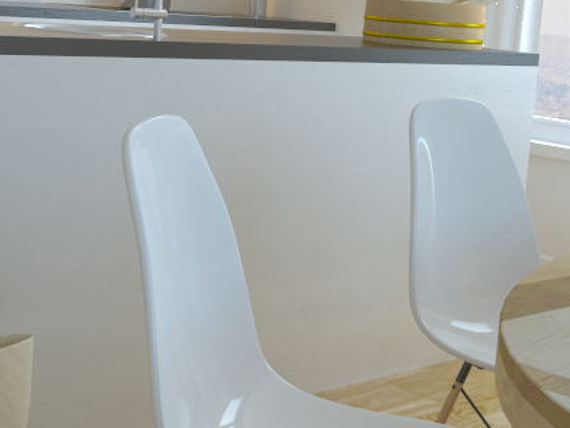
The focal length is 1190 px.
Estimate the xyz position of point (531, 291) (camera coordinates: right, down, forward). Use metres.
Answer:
(0.31, 0.10, 1.58)

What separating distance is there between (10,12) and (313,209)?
6.08 feet

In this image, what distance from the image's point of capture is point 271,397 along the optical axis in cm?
183

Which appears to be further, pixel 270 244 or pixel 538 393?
pixel 270 244

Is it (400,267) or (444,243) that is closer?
(444,243)

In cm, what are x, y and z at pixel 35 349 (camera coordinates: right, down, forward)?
(-55, 30, 263)

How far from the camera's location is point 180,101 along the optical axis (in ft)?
9.16

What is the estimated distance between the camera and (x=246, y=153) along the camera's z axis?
2.98 meters

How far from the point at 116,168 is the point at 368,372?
3.77 feet

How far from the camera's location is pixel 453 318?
233 cm

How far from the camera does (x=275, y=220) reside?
310cm

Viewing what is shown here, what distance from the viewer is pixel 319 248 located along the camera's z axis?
325 centimetres

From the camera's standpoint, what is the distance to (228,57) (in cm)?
288

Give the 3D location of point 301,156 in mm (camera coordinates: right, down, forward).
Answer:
(41, -152, 3125)

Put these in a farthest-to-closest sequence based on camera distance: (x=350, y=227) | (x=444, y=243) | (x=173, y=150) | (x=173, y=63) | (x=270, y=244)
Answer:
(x=350, y=227) → (x=270, y=244) → (x=173, y=63) → (x=444, y=243) → (x=173, y=150)

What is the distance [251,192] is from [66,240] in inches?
22.4

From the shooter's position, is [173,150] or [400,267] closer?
[173,150]

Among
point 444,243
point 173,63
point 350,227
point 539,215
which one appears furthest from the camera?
point 539,215

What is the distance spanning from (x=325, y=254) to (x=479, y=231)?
88cm

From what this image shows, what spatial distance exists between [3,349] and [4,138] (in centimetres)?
44

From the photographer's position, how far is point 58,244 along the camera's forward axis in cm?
262

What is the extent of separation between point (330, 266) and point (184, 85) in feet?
2.49

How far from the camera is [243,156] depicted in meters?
2.98
